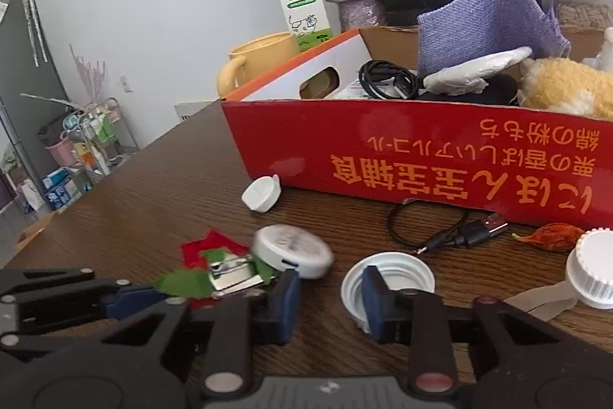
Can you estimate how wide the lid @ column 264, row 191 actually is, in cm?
About 3.1 cm
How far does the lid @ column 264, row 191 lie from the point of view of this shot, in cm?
About 25.1 cm
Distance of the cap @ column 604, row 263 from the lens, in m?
About 0.127 m
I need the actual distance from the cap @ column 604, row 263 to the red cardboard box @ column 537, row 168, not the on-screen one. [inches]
About 2.3 in
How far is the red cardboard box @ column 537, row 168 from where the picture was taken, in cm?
About 15.4 cm
